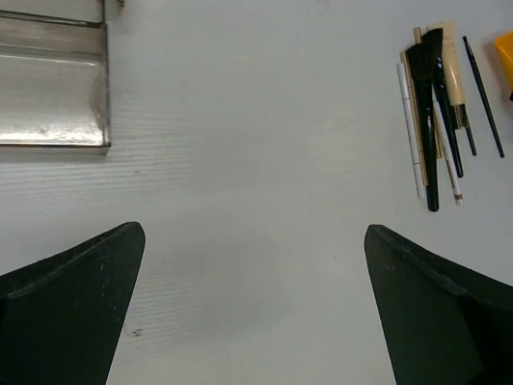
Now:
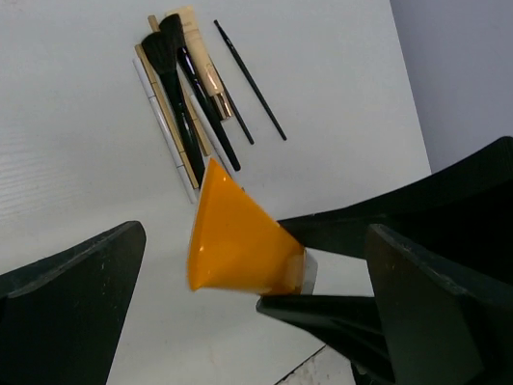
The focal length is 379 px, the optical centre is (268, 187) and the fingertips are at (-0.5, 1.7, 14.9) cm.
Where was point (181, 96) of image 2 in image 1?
[430, 103]
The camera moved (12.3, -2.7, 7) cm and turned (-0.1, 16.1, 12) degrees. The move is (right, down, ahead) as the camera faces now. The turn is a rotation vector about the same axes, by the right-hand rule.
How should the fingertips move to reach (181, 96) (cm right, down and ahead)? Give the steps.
Same point in image 1: (430, 103)
Lens distortion: small
Corrected for the turn = (430, 103) rotated by (0.1, -16.1, -12) degrees = (296, 89)
Shift in x = 296 - 181 = 115 px
Pixels from centre = 296 - 268 = 28 px
Depth = (focal length * move right - pixels from centre * move ahead) / shift = (379 * 12.3 - 28 * 7) / 115 = (4661.7 - 196) / 115 = 4465.7 / 115 = 38.8 cm
Right of the camera = (x - centre x) * depth / focal length = (181 - 268) * 38.8 / 379 = -8.9 cm
Down from the camera = (y - centre y) * depth / focal length = (96 - 187) * 38.8 / 379 = -9.3 cm
Offset = (right, down, depth) - fingertips = (-8.9, -9.3, 38.8) - (-0.5, 1.7, 14.9) = (-8.4, -11.0, 23.9) cm
Would closing now pinch that exact spot? no
